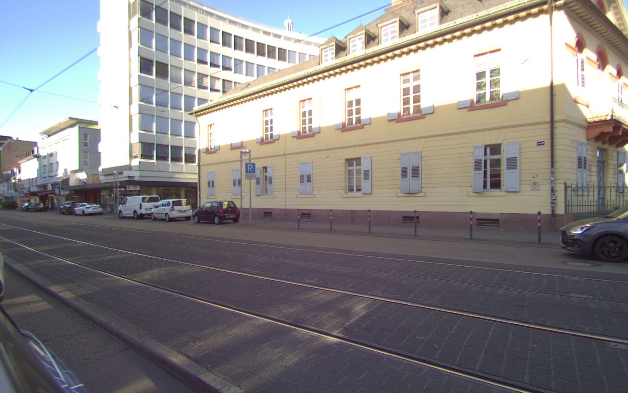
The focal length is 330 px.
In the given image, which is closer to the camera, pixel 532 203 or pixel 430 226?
pixel 532 203

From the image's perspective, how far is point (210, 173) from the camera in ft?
91.2

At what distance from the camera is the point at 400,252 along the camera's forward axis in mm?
8987

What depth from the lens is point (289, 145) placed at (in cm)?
2188

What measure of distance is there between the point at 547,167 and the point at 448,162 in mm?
3785

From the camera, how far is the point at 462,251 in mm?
9288

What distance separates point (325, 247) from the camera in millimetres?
10349

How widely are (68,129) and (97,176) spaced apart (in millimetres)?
13766

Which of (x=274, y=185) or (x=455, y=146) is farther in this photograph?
(x=274, y=185)

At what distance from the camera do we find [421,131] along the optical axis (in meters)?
16.2

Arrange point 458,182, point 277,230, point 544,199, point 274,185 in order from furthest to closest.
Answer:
point 274,185 → point 277,230 → point 458,182 → point 544,199

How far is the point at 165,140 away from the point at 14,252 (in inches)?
1288

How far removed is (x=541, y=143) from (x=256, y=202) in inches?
679

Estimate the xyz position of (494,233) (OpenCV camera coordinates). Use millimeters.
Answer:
(7369, 1459, 12971)

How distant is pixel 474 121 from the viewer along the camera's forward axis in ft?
48.0

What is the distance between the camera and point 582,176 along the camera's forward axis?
44.4ft

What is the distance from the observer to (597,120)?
537 inches

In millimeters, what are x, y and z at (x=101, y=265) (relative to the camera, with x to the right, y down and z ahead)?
(-4687, 1525, 7368)

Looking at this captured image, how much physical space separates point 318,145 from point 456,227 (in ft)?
30.4

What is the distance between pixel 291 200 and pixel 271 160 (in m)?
3.31

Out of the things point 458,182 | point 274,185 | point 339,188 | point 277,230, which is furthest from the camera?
point 274,185

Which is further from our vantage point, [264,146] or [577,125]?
[264,146]

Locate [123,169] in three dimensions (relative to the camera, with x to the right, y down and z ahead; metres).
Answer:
(-22.24, -2.99, 39.10)
